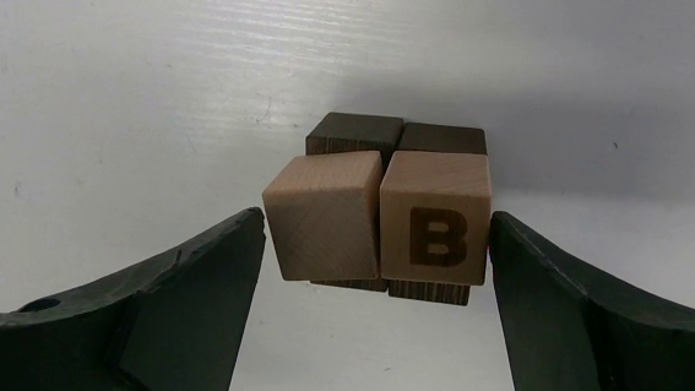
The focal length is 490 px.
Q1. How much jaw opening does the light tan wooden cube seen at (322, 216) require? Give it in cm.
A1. 3 centimeters

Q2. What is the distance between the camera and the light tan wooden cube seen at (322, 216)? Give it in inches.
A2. 5 inches

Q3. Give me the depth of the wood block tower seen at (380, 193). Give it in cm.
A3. 13 centimeters

